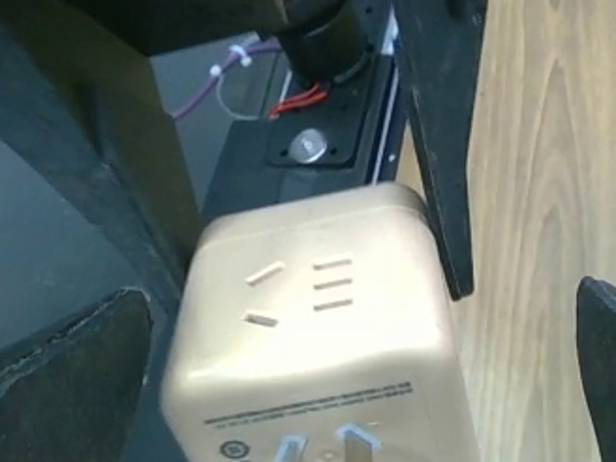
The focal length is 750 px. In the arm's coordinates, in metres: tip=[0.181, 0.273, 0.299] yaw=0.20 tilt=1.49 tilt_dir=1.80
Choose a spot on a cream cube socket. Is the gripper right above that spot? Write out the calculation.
Cream cube socket: pixel (314, 393)
Going straight down, the gripper lands at: (360, 302)
Error right in the picture ≈ -0.009 m
Error up in the picture ≈ -0.019 m
Picture right, in the arm's axes = (cos(yaw), sin(yaw)) = (cos(0.20), sin(0.20)) = (0.980, 0.199)
Picture up, in the arm's axes = (-sin(yaw), cos(yaw)) = (-0.199, 0.980)
Move = error right × picture right + error up × picture up = -0.009 × (0.980, 0.199) + (-0.019) × (-0.199, 0.980) = (-0.005, -0.020) m
Goal = tip + move = (0.181, 0.273) + (-0.005, -0.020) = (0.176, 0.253) m
Distance to move = √((-0.005)² + (-0.020)²) = 0.021 m
Lined up (within 0.02 m)? 0.021 ≥ 0.02, so no
